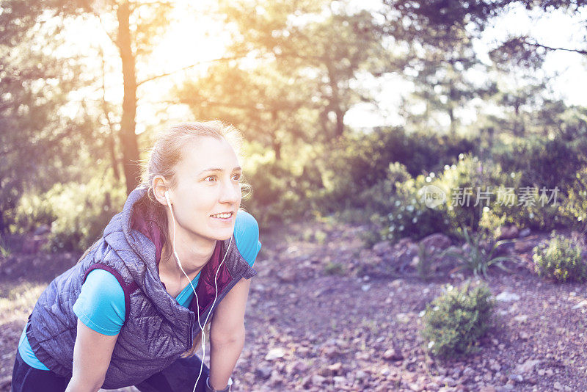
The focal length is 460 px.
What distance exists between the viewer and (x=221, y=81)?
9.20 m

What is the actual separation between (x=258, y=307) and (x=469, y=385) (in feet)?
8.27

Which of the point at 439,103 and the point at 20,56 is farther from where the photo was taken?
the point at 439,103

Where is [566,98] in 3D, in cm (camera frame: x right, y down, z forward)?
(375, -134, 632)

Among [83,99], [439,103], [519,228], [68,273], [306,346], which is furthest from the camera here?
[439,103]

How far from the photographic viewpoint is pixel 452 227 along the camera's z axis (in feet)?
18.2

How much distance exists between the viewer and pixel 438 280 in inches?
189

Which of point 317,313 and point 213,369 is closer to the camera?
point 213,369

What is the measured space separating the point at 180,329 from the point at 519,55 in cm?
428

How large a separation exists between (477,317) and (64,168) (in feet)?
29.0

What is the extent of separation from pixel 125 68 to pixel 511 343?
6.42 m

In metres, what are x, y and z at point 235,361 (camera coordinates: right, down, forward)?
(-0.30, 0.84, 2.34)

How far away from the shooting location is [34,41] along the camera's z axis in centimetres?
711

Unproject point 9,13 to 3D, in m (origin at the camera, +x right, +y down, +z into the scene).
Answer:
(-3.75, -2.41, 6.08)

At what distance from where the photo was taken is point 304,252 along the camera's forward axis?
6723 millimetres

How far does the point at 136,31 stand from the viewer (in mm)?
7090

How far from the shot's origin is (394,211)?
6.30 meters

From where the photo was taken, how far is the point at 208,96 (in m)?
9.12

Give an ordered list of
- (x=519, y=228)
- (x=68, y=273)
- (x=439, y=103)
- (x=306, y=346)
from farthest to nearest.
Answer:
(x=439, y=103), (x=519, y=228), (x=306, y=346), (x=68, y=273)

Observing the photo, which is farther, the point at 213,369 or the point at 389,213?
the point at 389,213

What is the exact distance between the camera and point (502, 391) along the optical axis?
2811 mm

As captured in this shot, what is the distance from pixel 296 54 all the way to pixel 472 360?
610 centimetres

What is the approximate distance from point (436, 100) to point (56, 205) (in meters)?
14.3
